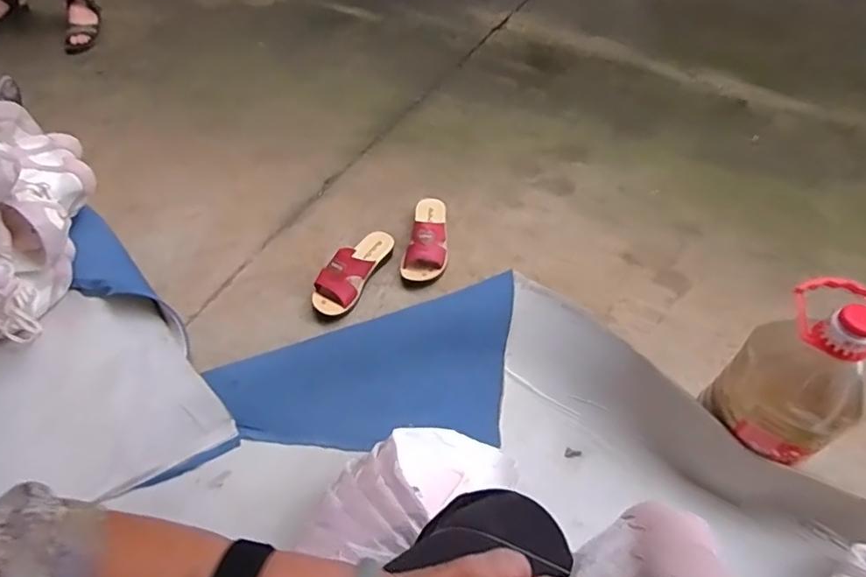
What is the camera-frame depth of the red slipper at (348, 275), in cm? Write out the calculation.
Edge pixels: (383, 231), (321, 319)
Real size across the line of sight ≈ 21.1 cm
Size in the image = sqrt((383 - 321)^2 + (319 - 231)^2) = 108 px
Focal length ≈ 580 px
Depth = focal length * real size / size in the image = 580 * 21.1 / 108 = 113.3 cm
